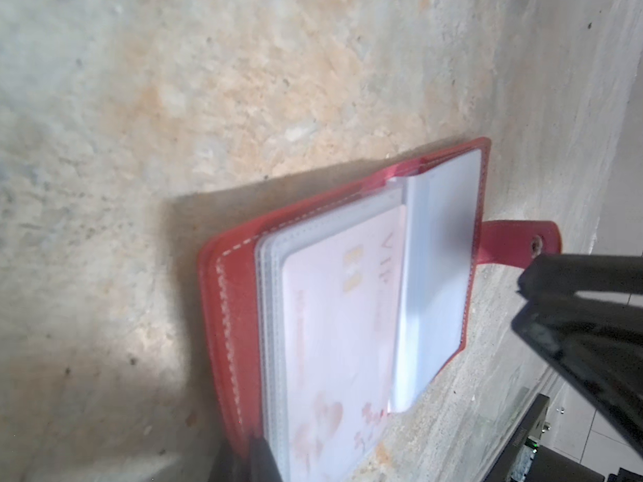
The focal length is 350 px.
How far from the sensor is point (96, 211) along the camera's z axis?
0.054m

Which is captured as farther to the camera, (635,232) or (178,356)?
(635,232)

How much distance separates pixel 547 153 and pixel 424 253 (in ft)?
0.626

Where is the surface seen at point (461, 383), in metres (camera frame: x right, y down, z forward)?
(0.086, 0.086, 0.246)

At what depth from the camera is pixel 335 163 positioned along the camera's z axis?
0.103m

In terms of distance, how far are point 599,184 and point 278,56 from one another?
1.782 ft

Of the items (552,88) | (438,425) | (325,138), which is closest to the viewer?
(325,138)

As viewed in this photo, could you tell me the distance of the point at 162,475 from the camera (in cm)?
7.4

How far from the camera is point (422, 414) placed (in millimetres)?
204

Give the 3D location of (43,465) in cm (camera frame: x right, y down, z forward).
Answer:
(-5.0, 3.8, 5.2)

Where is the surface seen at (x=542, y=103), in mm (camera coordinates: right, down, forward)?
(130, -78, 254)

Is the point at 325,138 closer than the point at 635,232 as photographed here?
Yes

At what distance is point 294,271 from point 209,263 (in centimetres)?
2.5

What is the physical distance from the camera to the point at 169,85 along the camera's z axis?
0.061m

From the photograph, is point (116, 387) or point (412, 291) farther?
point (412, 291)

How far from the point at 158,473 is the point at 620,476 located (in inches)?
17.47

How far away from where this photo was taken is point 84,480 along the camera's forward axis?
59mm

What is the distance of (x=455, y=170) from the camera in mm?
157

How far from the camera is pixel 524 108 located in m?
0.227

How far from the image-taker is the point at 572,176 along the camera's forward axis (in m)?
0.372

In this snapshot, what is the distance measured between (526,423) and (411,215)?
398mm

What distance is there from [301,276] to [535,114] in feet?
0.713

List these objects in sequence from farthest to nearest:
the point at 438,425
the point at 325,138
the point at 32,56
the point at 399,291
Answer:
the point at 438,425 → the point at 399,291 → the point at 325,138 → the point at 32,56
